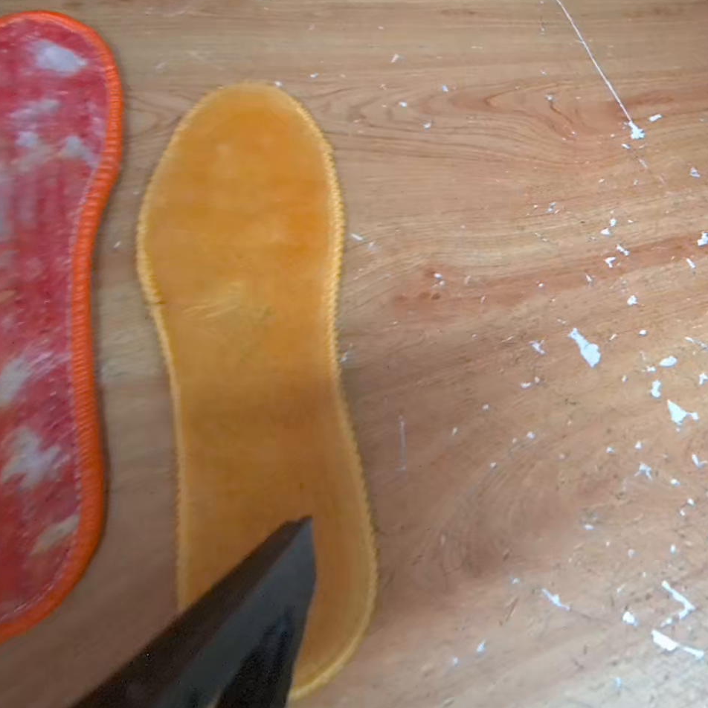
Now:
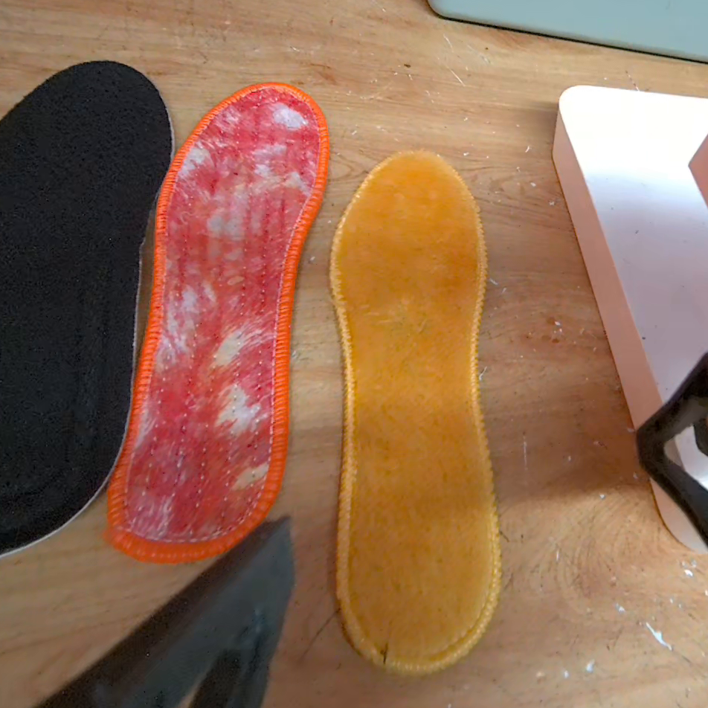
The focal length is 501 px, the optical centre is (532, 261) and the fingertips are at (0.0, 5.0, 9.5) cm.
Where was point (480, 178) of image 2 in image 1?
[334, 105]
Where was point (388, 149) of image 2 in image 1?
[208, 83]
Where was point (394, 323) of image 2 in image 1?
[225, 314]
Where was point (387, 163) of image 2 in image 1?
[205, 105]
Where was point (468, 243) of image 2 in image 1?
[316, 198]
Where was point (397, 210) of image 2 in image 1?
[220, 167]
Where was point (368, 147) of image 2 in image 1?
[181, 84]
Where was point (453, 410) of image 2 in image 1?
[307, 407]
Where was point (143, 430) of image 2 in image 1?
out of view
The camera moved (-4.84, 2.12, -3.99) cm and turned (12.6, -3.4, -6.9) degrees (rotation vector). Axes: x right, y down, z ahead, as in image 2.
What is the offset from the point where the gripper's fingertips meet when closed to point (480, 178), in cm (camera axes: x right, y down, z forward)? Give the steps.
Same point in image 1: (334, 105)
Lens distortion: small
With the camera's turn undone = (334, 105) rotated by (-12.6, 3.4, 6.9) degrees = (388, 202)
Parallax in x = 388 - 480 = -92 px
Pixels from centre = 388 - 532 = -144 px
Depth = (focal length * move right - pixels from centre * move ahead) / parallax = (501 * (-4.84) - (-144) * (-3.99)) / (-92) = (-2424.84 - 574.56) / (-92) = -2999.4 / (-92) = 32.6 cm
Right of the camera ~ -3.4 cm
Down from the camera ~ -5.1 cm
Offset = (right, down, depth) - fingertips = (-3.4, -5.1, 32.6) - (0.0, 5.0, 9.5) = (-3.4, -10.1, 23.1) cm
Between the fingers? no
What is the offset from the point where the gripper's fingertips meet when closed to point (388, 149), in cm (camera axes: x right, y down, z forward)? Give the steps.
Same point in image 1: (208, 83)
Lens distortion: small
With the camera's turn undone = (208, 83) rotated by (-12.6, 3.4, 6.9) degrees = (280, 171)
Parallax in x = 280 - 388 = -108 px
Pixels from centre = 280 - 532 = -252 px
Depth = (focal length * move right - pixels from centre * move ahead) / parallax = (501 * (-4.84) - (-252) * (-3.99)) / (-108) = (-2424.84 - 1005.48) / (-108) = -3430.32 / (-108) = 31.8 cm
Right of the camera ~ -9.2 cm
Down from the camera ~ -6.6 cm
Offset = (right, down, depth) - fingertips = (-9.2, -6.6, 31.8) - (0.0, 5.0, 9.5) = (-9.2, -11.6, 22.3) cm
Between the fingers? no
